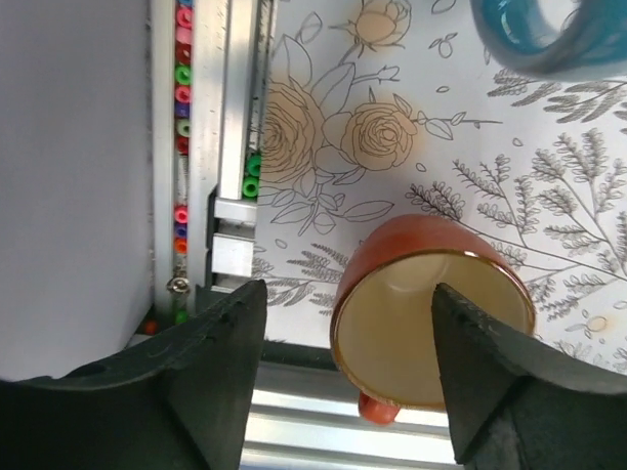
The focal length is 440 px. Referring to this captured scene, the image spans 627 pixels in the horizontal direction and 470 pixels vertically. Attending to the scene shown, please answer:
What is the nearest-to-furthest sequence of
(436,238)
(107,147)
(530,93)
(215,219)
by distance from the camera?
(436,238), (530,93), (107,147), (215,219)

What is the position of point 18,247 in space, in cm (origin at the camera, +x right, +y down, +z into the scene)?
(-8.8, 0.4, 14.0)

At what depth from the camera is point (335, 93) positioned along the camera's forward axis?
6.29 inches

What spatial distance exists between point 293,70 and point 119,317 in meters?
0.150

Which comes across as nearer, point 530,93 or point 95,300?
point 530,93

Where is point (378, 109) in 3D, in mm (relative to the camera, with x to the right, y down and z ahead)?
(24, -46, 161)

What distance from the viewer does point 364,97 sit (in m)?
0.160

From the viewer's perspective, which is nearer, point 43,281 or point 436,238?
point 436,238

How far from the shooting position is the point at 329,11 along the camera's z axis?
0.485 ft

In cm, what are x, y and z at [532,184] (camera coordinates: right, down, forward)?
(8.8, -2.0, 16.9)

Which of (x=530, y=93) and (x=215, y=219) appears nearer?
(x=530, y=93)

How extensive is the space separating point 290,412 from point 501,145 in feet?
0.554

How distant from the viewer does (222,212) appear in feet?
0.676

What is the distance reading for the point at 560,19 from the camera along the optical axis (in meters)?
0.142

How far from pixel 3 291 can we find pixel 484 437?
13.8cm

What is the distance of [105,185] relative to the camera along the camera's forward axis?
18.7 centimetres

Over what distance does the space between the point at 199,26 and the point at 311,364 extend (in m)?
0.165

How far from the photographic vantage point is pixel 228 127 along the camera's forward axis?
0.187m

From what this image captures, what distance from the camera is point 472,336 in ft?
0.323

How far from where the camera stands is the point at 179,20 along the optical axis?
0.197m

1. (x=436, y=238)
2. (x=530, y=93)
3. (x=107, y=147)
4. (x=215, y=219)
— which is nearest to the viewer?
(x=436, y=238)

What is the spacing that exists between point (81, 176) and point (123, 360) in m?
0.107

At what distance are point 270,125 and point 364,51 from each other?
0.043 metres
